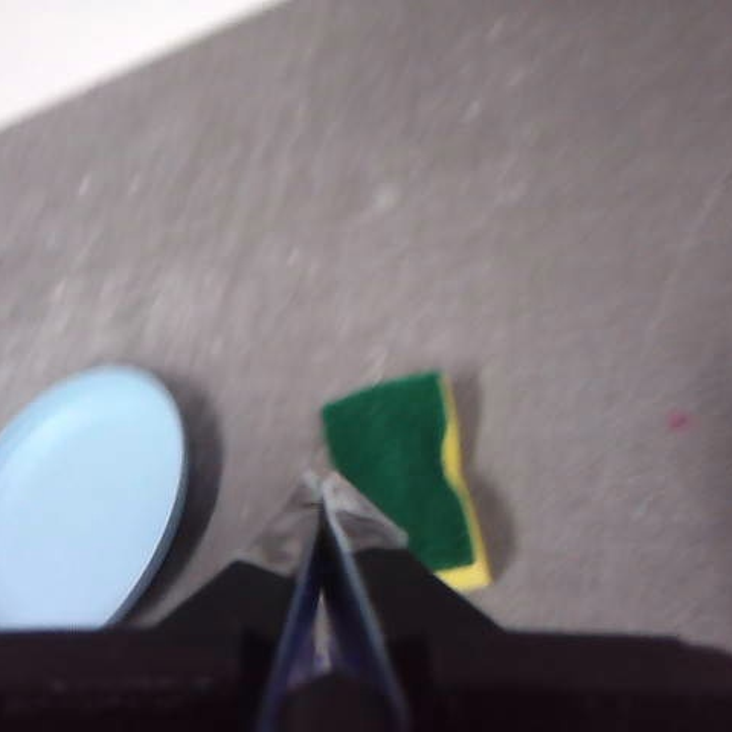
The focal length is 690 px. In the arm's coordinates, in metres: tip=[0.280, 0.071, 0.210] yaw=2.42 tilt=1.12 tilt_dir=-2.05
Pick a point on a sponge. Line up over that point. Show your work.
Sponge: at (394, 430)
Spot straight below the gripper: (542, 722)
Gap right in the picture ≈ -0.038 m
Gap up in the picture ≈ 0.122 m
Picture right, in the arm's axes = (cos(yaw), sin(yaw)) = (cos(2.42), sin(2.42)) = (-0.751, 0.661)
Picture up, in the arm's axes = (-sin(yaw), cos(yaw)) = (-0.661, -0.751)
Move = gap right × picture right + gap up × picture up = -0.038 × (-0.751, 0.661) + 0.122 × (-0.661, -0.751) = (-0.052, -0.117) m
New position = tip + move = (0.280, 0.071) + (-0.052, -0.117) = (0.228, -0.046) m
Length of the move = √((-0.052)² + (-0.117)²) = 0.128 m
Lined up before the move (within 0.02 m)? 0.128 ≥ 0.02, so no
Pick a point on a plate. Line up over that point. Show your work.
Plate: at (64, 517)
Spot straight below the gripper: (542, 722)
Gap right in the picture ≈ -0.285 m
Gap up in the picture ≈ 0.147 m
Picture right, in the arm's axes = (cos(yaw), sin(yaw)) = (cos(2.42), sin(2.42)) = (-0.751, 0.661)
Picture up, in the arm's axes = (-sin(yaw), cos(yaw)) = (-0.661, -0.751)
Move = gap right × picture right + gap up × picture up = -0.285 × (-0.751, 0.661) + 0.147 × (-0.661, -0.751) = (0.117, -0.299) m
New position = tip + move = (0.280, 0.071) + (0.117, -0.299) = (0.397, -0.228) m
Length of the move = √(0.117² + (-0.299)²) = 0.321 m
Lined up before the move (within 0.02 m)? 0.321 ≥ 0.02, so no
